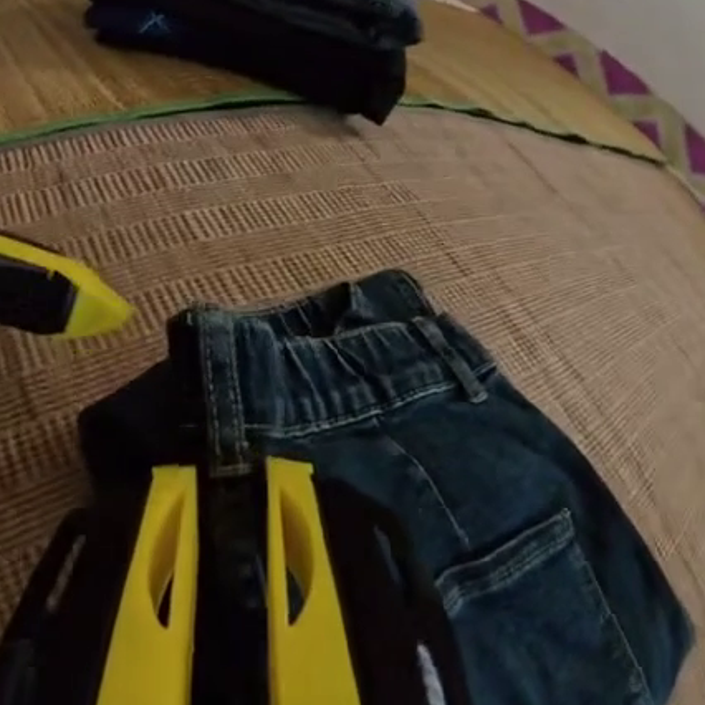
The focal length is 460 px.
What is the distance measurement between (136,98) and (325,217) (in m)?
0.25

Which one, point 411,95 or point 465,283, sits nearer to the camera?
point 465,283

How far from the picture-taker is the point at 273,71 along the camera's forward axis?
1.746 feet

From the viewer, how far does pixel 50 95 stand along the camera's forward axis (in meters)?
0.40

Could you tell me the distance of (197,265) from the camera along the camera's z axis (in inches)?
12.60

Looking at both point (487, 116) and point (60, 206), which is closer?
point (60, 206)

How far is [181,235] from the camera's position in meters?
0.33

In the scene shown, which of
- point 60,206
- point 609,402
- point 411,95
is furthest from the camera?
point 411,95

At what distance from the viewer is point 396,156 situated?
0.53 metres

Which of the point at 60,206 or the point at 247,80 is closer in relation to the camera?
the point at 60,206

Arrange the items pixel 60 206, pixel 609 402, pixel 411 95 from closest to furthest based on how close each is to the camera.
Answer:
pixel 60 206
pixel 609 402
pixel 411 95

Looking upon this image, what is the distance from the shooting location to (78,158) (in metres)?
0.35

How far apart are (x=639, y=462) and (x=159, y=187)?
488 millimetres

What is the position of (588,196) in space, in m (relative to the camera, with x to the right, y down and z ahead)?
(0.403, -0.274, 0.750)

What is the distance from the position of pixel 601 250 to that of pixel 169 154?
1.851ft

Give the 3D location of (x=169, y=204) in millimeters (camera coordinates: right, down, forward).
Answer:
(-139, -124, 351)

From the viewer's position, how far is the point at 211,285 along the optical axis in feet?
1.03

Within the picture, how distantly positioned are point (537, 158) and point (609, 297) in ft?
0.99

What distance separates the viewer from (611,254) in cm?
64.8

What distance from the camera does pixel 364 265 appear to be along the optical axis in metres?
0.38

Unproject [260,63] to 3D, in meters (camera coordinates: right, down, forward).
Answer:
(-0.091, -0.362, 0.527)

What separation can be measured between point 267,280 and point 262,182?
0.12 meters

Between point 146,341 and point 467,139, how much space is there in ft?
1.85
